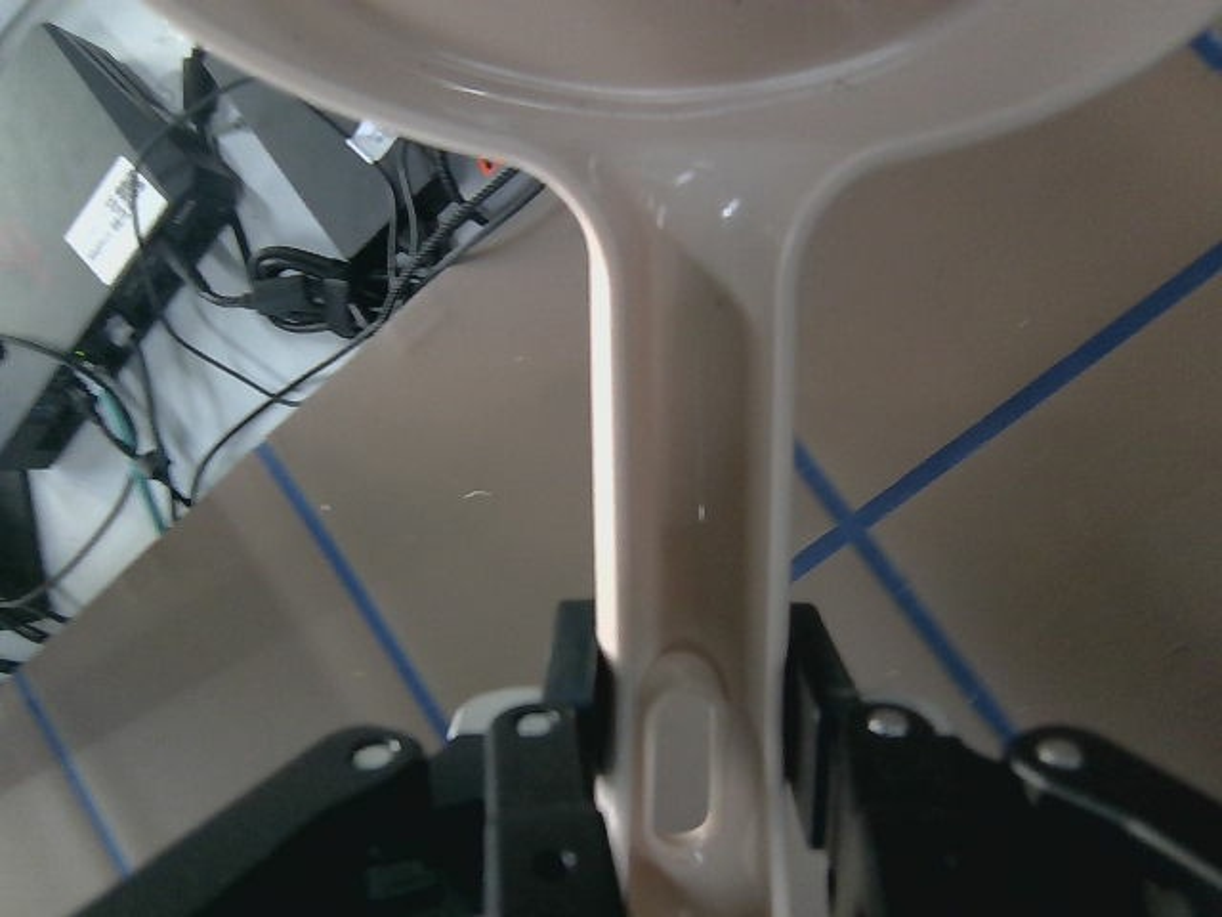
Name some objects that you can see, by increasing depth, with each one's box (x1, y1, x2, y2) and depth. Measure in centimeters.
- black cable: [403, 168, 517, 277]; 48.3 cm
- black cable: [189, 168, 542, 502]; 51.3 cm

